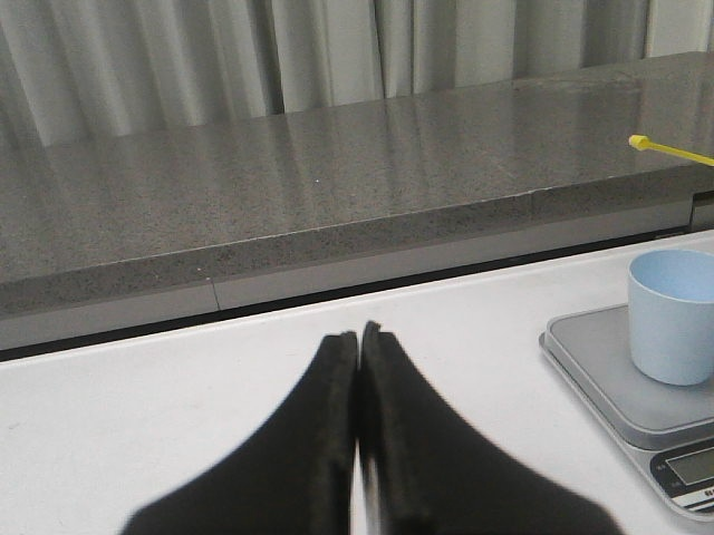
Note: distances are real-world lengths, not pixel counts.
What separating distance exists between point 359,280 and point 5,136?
87.4cm

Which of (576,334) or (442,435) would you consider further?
(576,334)

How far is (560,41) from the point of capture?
1214 millimetres

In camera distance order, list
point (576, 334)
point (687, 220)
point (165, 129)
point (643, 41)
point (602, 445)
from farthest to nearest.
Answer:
point (643, 41) → point (165, 129) → point (687, 220) → point (576, 334) → point (602, 445)

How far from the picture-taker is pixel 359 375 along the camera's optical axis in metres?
0.115

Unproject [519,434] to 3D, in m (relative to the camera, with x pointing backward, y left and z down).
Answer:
(-0.437, -0.128, 0.152)

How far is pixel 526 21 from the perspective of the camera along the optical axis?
1196 mm

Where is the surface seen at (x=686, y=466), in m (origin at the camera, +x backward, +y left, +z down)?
(-0.372, -0.222, 0.151)

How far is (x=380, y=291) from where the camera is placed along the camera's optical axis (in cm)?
65.0

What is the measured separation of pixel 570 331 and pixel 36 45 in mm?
1045

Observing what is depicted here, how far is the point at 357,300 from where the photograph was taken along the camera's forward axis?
63.6 centimetres

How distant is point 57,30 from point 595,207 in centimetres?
99.5

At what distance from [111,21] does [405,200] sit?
73.9cm

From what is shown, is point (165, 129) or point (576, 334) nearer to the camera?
point (576, 334)

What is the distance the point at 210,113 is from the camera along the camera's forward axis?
44.94 inches

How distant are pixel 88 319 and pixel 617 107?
833 mm

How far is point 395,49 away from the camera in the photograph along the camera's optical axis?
44.60 inches

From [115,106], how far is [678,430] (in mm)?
1066

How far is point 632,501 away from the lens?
0.374 meters

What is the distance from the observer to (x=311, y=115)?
1113 millimetres

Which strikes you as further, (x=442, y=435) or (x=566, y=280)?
(x=566, y=280)

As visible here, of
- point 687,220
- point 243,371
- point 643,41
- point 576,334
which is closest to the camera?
point 576,334

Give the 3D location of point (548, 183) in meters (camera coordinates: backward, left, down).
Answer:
(-0.636, -0.221, -0.069)
